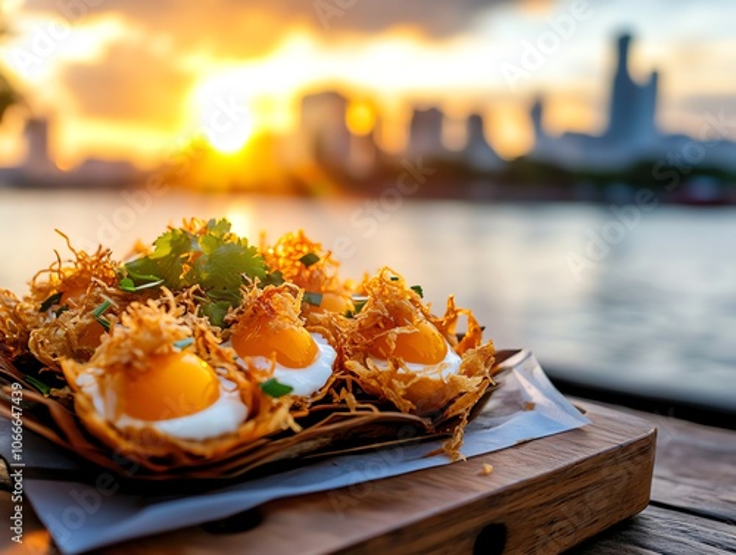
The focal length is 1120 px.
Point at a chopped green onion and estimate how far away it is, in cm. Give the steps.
Pixel: (136, 289)
Edge pixels: (118, 286), (162, 283)
Size in the image = sqrt((162 - 118)^2 + (286 - 283)^2) = 44 px
Real size: about 1.6 cm
Depth = focal length * real size / size in the image = 1120 * 1.6 / 44 = 40.7 cm
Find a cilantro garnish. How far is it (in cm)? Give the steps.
Pixel: (199, 267)
Edge pixels: (122, 268), (280, 276)
Size in the image = sqrt((280 - 122)^2 + (276 - 268)^2) = 158 px
Real size: about 5.9 cm
Depth = focal length * real size / size in the image = 1120 * 5.9 / 158 = 41.8 cm
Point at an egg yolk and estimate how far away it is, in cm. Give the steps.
Pixel: (170, 387)
Edge pixels: (121, 399), (217, 377)
Size in the image = sqrt((217 - 121)^2 + (399 - 377)^2) = 98 px
Real size: about 2.8 cm
Depth = focal length * real size / size in the image = 1120 * 2.8 / 98 = 32.0 cm
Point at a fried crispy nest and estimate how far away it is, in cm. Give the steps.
Pixel: (136, 358)
Edge pixels: (65, 361), (295, 429)
Size in the image = sqrt((295 - 65)^2 + (429 - 361)^2) = 240 px
Real size: about 6.9 cm
Depth = focal length * real size / size in the image = 1120 * 6.9 / 240 = 32.2 cm
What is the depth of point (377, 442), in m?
0.36
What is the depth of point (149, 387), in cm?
32.1
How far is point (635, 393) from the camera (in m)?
0.50
